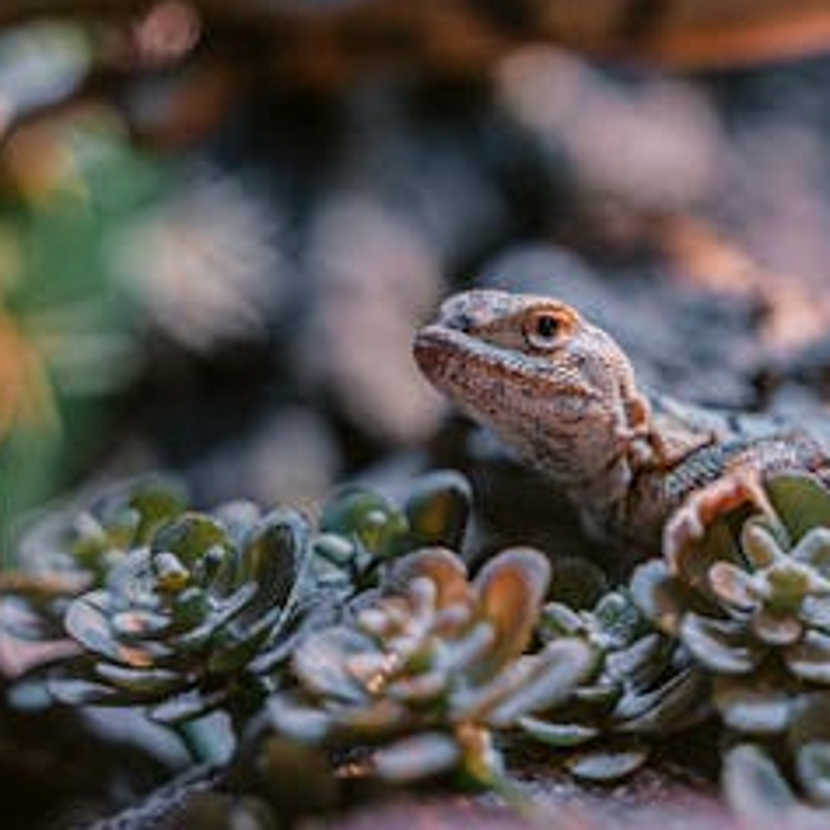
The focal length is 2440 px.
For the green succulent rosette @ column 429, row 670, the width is 0.04m.
